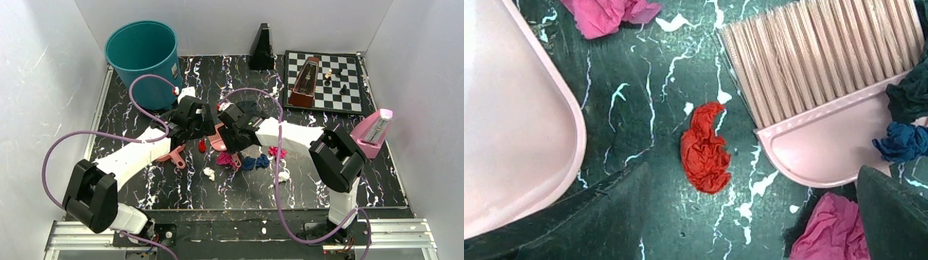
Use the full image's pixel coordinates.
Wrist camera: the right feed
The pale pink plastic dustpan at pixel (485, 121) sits 15.6 cm from the gripper's fingertips.
